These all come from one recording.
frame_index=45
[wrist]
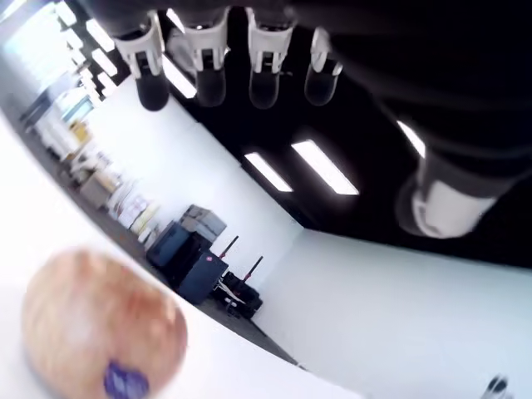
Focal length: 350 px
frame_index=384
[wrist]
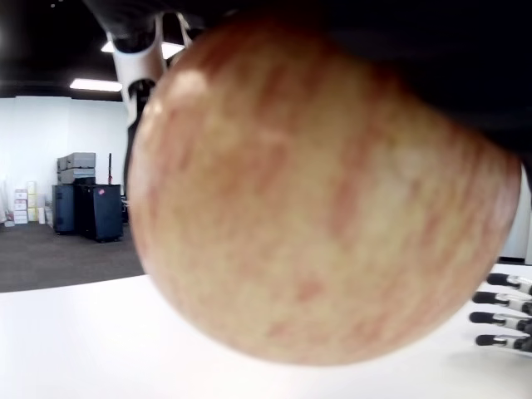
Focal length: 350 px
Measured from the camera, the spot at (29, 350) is 0.28 metres away.
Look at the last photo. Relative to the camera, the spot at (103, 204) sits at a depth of 3.94 metres.
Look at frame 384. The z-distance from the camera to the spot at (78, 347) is 0.31 metres.
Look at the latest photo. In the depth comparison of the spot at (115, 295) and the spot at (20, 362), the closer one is the spot at (20, 362).
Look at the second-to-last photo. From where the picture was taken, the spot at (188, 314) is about 0.51 metres away.
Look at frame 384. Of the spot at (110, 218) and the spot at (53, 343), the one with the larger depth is the spot at (110, 218).
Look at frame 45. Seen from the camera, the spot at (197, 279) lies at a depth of 4.26 metres.
